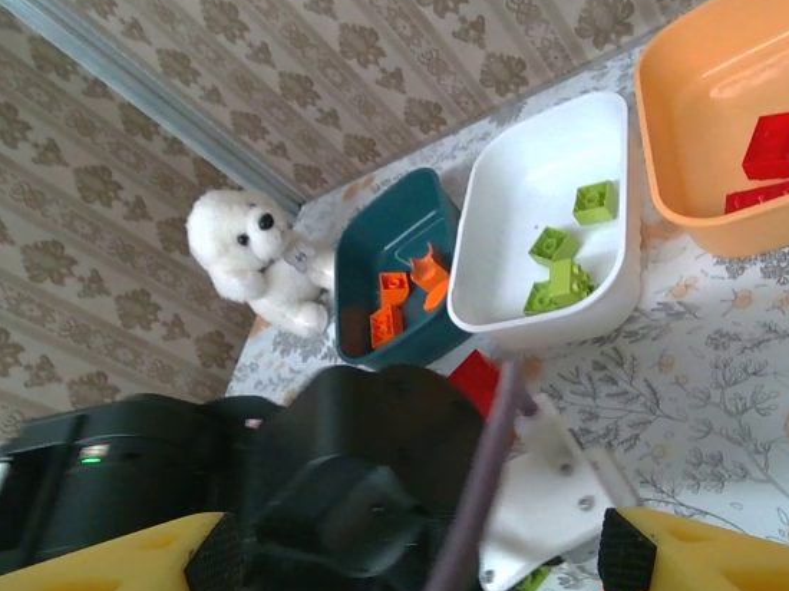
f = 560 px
I want to touch the stray red lego at column 775, row 151. How should I move, in my own frame? Use mm. Reply in plain English.
=> Along the gripper's own axes, the stray red lego at column 775, row 151 is offset from the fingertips by 268mm right, 13mm up and 352mm forward.
